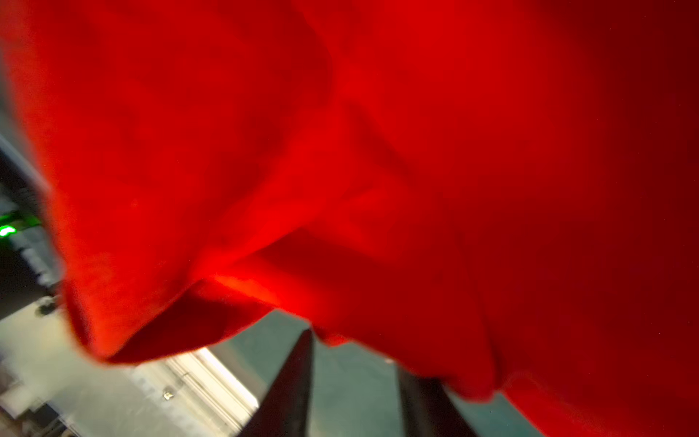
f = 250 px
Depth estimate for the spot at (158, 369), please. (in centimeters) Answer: Approx. 19.0 cm
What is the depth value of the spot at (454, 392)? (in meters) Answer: Approx. 0.074 m
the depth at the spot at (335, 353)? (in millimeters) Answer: Approx. 117 mm
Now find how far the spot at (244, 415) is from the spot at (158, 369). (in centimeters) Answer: Approx. 7.8 cm
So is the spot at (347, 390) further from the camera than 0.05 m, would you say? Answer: Yes
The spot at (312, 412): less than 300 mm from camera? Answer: Yes
